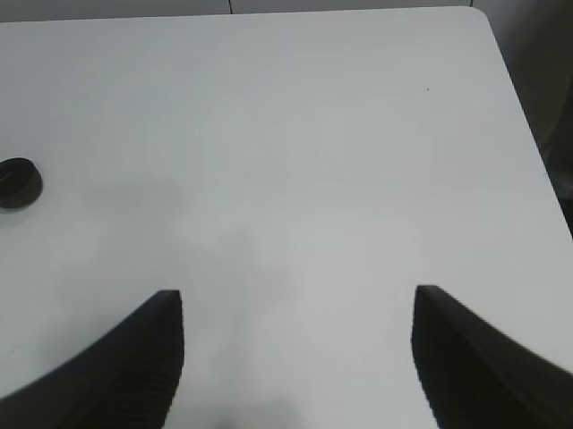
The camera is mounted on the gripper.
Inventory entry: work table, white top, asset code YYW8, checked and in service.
How far off is the spot at pixel (18,183) from whoever took this picture? Give it in cm.
Around 44.1 cm.
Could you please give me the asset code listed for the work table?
YYW8
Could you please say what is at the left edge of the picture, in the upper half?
A small, round black object.
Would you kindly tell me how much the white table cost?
Sorry, the photo can't show that.
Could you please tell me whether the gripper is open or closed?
It is open.
